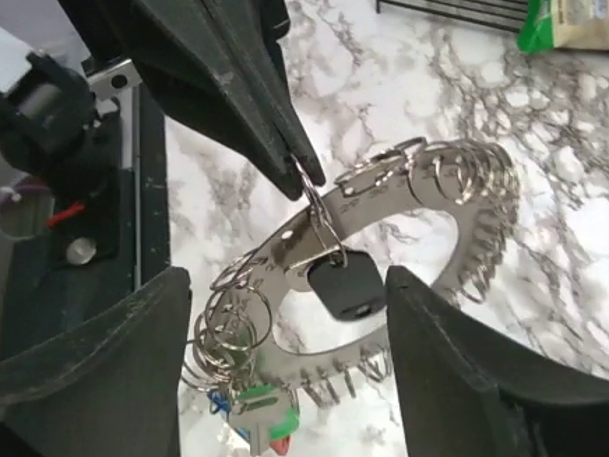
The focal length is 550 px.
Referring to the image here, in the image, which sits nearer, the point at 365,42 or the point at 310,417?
the point at 310,417

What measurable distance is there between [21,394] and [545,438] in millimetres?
59

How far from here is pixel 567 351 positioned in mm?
394

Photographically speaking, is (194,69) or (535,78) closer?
(194,69)

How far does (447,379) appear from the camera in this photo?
0.087 m

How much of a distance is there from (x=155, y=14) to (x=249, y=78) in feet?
0.100

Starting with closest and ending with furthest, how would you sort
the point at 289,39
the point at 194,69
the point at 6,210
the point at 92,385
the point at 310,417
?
the point at 92,385, the point at 194,69, the point at 310,417, the point at 6,210, the point at 289,39

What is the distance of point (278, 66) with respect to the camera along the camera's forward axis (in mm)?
199

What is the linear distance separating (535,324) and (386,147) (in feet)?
0.702

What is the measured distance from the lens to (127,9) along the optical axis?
16.8cm

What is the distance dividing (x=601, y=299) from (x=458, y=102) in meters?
0.234

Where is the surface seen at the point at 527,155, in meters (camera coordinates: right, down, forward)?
(0.202, -0.066, 0.492)

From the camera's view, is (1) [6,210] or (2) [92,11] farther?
(1) [6,210]

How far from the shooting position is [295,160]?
0.513ft

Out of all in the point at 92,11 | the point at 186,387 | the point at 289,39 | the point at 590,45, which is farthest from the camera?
the point at 289,39

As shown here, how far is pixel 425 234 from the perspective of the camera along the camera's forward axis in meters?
0.470

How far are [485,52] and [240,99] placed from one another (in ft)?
1.627

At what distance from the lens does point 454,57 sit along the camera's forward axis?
1.895 ft

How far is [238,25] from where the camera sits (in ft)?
0.493

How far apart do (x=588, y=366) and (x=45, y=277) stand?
468mm

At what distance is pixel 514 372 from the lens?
3.04 inches

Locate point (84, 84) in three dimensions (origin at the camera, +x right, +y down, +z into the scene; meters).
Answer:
(-0.197, -0.129, 0.485)

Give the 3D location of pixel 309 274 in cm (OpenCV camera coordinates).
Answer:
(0.2, 1.4, 16.9)
